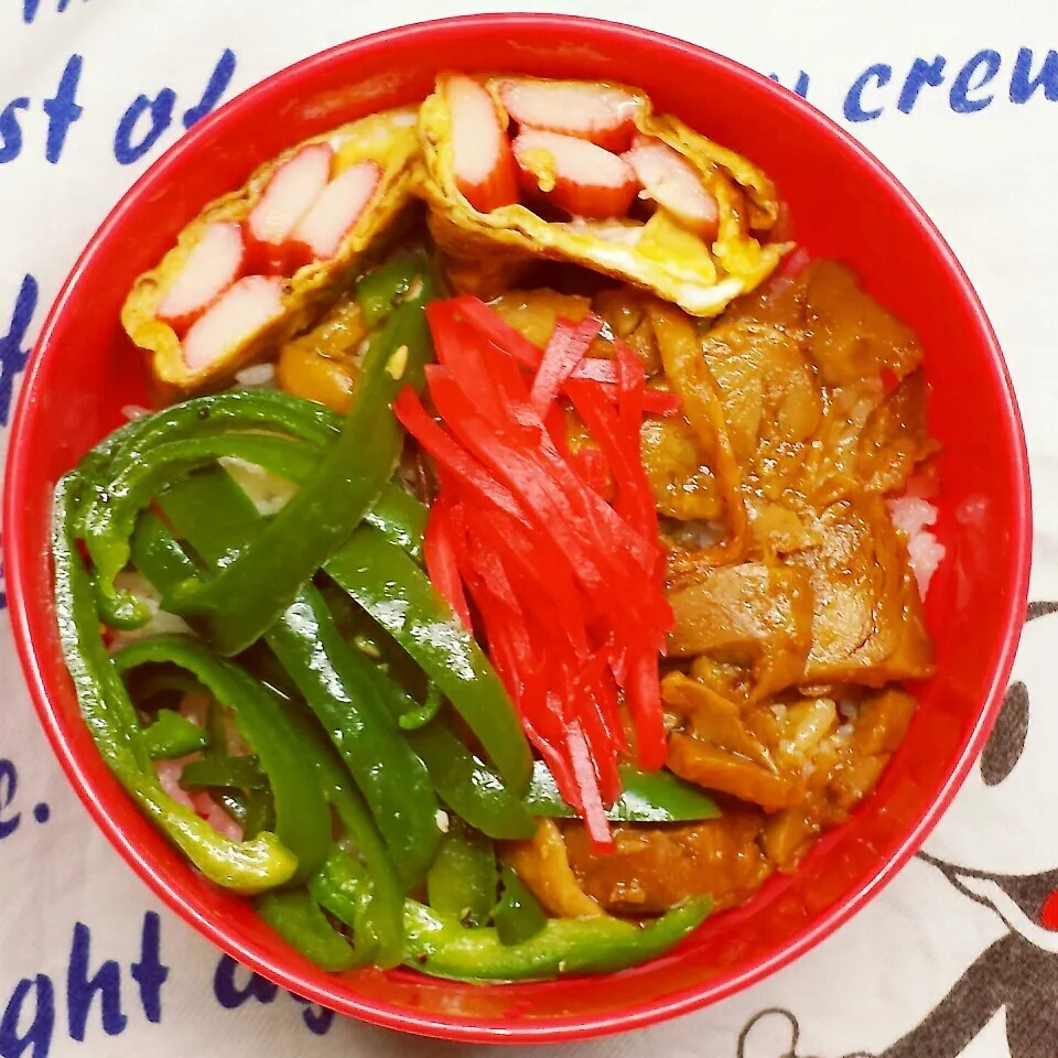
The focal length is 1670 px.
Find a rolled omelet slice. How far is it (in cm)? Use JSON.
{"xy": [591, 190], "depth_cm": 23.6}
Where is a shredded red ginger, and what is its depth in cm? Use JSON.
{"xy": [552, 536], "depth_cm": 22.2}
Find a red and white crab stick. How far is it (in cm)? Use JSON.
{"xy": [572, 109], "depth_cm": 24.1}
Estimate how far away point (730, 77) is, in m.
0.238
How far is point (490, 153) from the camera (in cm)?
23.4
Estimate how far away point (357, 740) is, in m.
0.223
